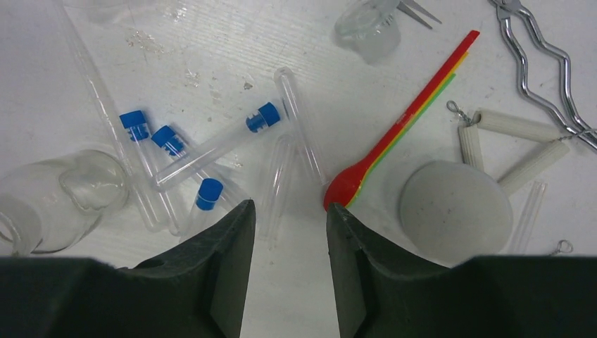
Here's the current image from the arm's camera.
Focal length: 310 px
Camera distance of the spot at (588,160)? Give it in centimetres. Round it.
21 centimetres

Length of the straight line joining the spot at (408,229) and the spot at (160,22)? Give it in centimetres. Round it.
20 centimetres

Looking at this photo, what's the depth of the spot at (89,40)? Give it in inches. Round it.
7 inches

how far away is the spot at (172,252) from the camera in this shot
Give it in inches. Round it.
3 inches

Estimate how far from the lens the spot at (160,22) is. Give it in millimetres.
176 millimetres

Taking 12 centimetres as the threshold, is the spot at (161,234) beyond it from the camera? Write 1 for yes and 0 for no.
1

